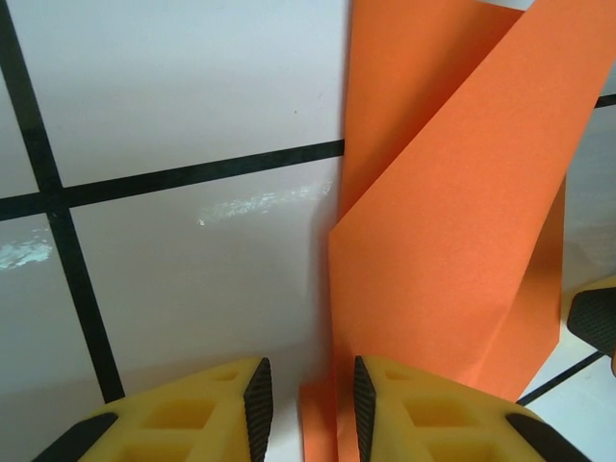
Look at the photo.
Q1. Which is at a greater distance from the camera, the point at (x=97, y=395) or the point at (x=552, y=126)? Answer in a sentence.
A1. Of the point at (x=97, y=395) and the point at (x=552, y=126), the camera is farther from the point at (x=552, y=126).

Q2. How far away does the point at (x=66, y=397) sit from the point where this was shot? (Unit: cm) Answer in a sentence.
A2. The range from the camera to the point at (x=66, y=397) is 7.6 centimetres.

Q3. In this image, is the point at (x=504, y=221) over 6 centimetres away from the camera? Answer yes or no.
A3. yes

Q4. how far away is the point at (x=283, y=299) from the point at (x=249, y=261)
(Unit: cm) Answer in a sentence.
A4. The distance from the point at (x=249, y=261) to the point at (x=283, y=299) is 1.3 centimetres.

